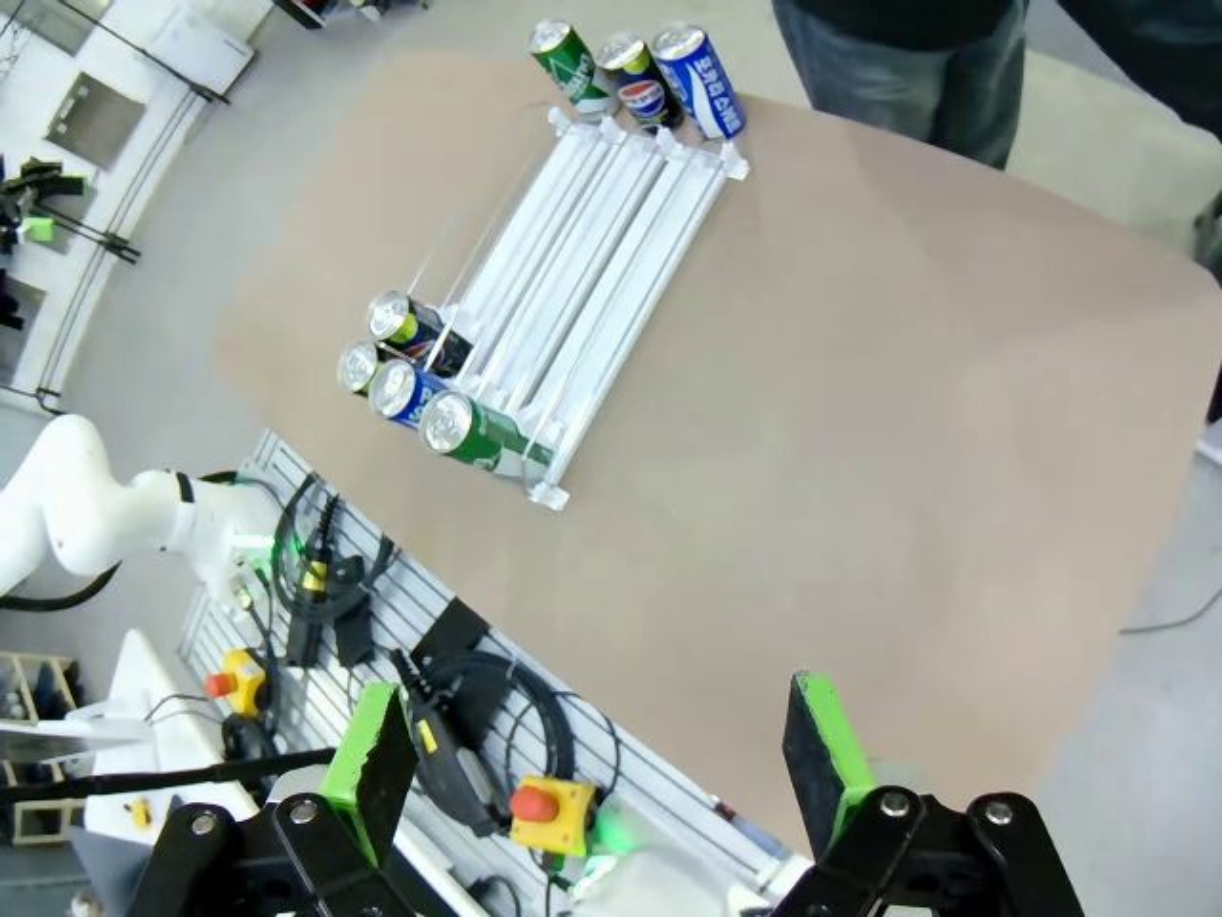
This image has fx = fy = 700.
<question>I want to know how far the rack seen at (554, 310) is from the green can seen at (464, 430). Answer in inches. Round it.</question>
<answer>Roughly 8 inches in a straight line.</answer>
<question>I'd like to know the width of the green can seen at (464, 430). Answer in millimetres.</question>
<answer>Probably around 46 millimetres.</answer>
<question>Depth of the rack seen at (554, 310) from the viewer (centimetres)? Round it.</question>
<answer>The rack seen at (554, 310) sits about 68 centimetres away.</answer>
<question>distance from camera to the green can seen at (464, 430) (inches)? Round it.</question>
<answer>About 21 inches from the camera.</answer>
